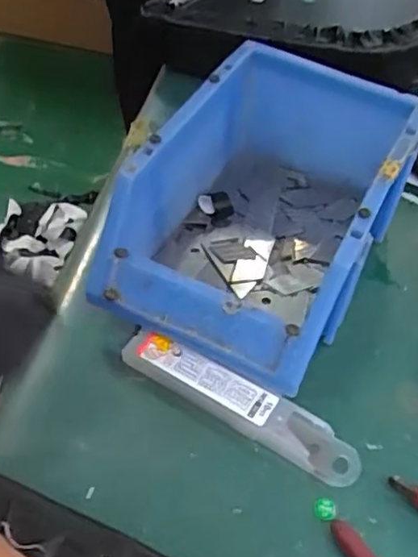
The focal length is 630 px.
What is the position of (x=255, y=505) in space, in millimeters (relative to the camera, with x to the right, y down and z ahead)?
(21, 104, 281)

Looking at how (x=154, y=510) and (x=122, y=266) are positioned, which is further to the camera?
(x=122, y=266)

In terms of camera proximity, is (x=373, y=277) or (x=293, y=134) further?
(x=293, y=134)

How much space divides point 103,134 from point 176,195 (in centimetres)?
120.4

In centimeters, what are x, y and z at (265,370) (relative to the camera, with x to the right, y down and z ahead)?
(2.7, 4.4, 29.5)

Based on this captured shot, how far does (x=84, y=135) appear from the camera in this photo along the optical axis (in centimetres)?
155.9

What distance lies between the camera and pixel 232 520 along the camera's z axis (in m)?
0.277

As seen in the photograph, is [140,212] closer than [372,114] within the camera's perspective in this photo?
Yes

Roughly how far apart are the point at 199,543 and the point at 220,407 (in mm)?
64

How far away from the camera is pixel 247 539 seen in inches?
10.67

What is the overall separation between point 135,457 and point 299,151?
23.0 centimetres

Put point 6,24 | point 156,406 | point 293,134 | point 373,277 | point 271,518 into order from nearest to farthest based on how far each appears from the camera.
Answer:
point 271,518 → point 156,406 → point 373,277 → point 293,134 → point 6,24

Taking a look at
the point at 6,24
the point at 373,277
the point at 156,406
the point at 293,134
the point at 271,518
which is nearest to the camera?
the point at 271,518

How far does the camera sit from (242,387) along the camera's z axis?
1.004 feet

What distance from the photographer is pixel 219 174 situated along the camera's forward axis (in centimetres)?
39.7

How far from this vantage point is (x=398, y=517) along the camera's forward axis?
0.283 m

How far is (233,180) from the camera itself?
40.4 cm

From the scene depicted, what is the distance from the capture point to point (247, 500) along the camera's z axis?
28.2 centimetres

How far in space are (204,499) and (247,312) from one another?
3.49 inches

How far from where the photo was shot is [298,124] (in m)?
0.407

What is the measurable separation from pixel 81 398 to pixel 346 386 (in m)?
0.136

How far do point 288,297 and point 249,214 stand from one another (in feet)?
0.227

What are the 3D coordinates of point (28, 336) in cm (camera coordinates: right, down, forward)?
(-5.5, 1.8, 19.4)
